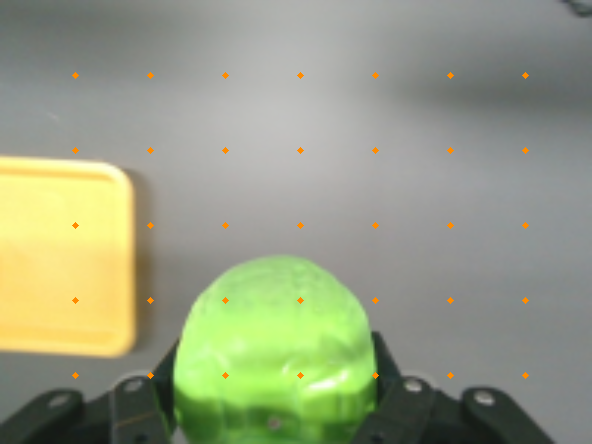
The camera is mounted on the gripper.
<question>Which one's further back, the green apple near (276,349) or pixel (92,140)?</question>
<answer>pixel (92,140)</answer>
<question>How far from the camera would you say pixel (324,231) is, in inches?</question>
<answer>19.4</answer>
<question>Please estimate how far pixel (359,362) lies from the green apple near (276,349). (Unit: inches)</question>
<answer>1.0</answer>
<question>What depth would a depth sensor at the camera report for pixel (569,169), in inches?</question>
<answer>18.8</answer>
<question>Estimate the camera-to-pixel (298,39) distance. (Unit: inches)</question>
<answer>18.1</answer>
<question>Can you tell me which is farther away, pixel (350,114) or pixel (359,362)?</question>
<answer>pixel (350,114)</answer>
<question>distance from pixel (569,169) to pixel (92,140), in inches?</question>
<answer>25.4</answer>
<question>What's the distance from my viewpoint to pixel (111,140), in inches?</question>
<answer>18.9</answer>
